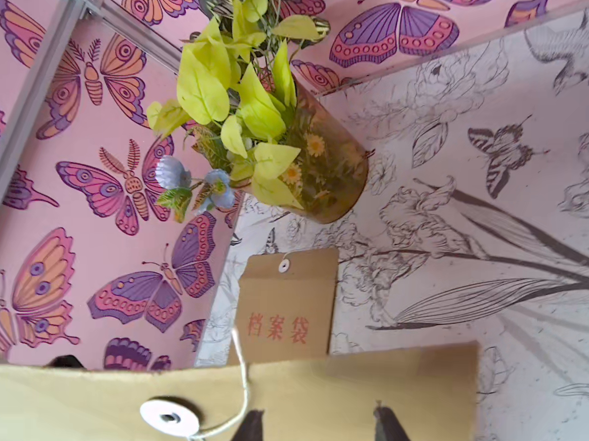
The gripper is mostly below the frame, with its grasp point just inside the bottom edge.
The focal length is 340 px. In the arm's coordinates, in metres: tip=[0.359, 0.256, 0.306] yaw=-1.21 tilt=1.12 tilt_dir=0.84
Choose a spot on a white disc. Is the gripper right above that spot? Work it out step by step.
White disc: pixel (164, 414)
Going straight down, the gripper lands at: (555, 422)
Gap right in the image ≈ -0.078 m
Gap up in the image ≈ 0.003 m
Image right, in the arm's axes = (cos(yaw), sin(yaw)) = (cos(-1.21), sin(-1.21)) = (0.353, -0.936)
Image up, in the arm's axes = (-sin(yaw), cos(yaw)) = (0.936, 0.353)
Move = gap right × image right + gap up × image up = -0.078 × (0.353, -0.936) + 0.003 × (0.936, 0.353) = (-0.025, 0.074) m
New position = tip + move = (0.359, 0.256) + (-0.025, 0.074) = (0.334, 0.330) m
Distance to move = √((-0.025)² + 0.074²) = 0.078 m
Lined up (within 0.02 m)? 0.078 ≥ 0.02, so no
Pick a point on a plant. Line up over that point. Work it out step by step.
Plant: pixel (244, 88)
Going straight down, the gripper lands at: (555, 422)
Gap right in the image ≈ -0.188 m
Gap up in the image ≈ 0.330 m
Image right, in the arm's axes = (cos(yaw), sin(yaw)) = (cos(-1.21), sin(-1.21)) = (0.353, -0.936)
Image up, in the arm's axes = (-sin(yaw), cos(yaw)) = (0.936, 0.353)
Move = gap right × image right + gap up × image up = -0.188 × (0.353, -0.936) + 0.330 × (0.936, 0.353) = (0.243, 0.292) m
New position = tip + move = (0.359, 0.256) + (0.243, 0.292) = (0.602, 0.548) m
Distance to move = √(0.243² + 0.292²) = 0.380 m
Lined up already (within 0.02 m)? 0.380 ≥ 0.02, so no
